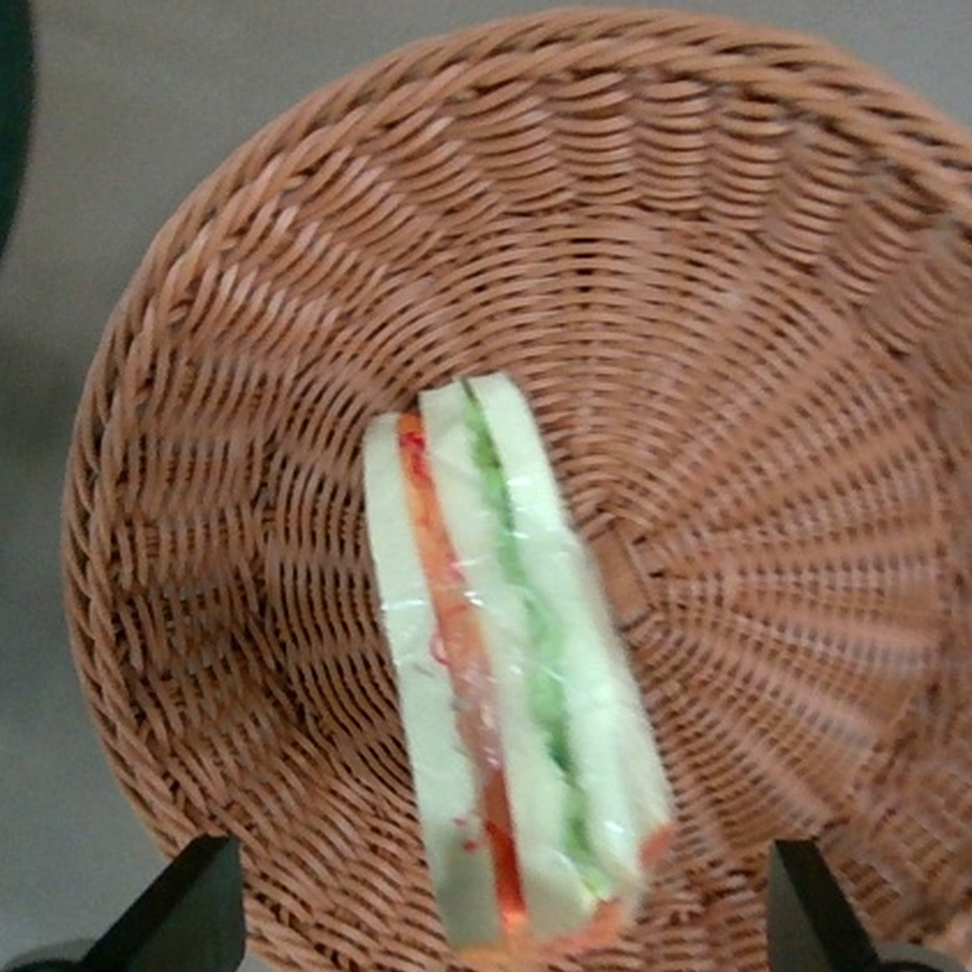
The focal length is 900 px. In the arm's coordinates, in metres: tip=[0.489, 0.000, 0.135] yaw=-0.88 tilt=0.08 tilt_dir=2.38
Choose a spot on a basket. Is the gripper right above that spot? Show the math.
Basket: at (922, 414)
Where the gripper would land: (526, 806)
Gap right in the picture ≈ 0.105 m
Gap up in the picture ≈ 0.077 m
Picture right, in the arm's axes = (cos(yaw), sin(yaw)) = (cos(-0.88), sin(-0.88)) = (0.637, -0.771)
Picture up, in the arm's axes = (-sin(yaw), cos(yaw)) = (0.771, 0.637)
Move = gap right * picture right + gap up * picture up = 0.105 * (0.637, -0.771) + 0.077 * (0.771, 0.637) = (0.126, -0.032) m
Target = tip + move = (0.489, 0.000) + (0.126, -0.032) = (0.615, -0.032) m
Distance to move = sqrt(0.126^2 + (-0.032)^2) = 0.130 m
Lined up (within 0.02 m)? 0.130 >= 0.02, so no
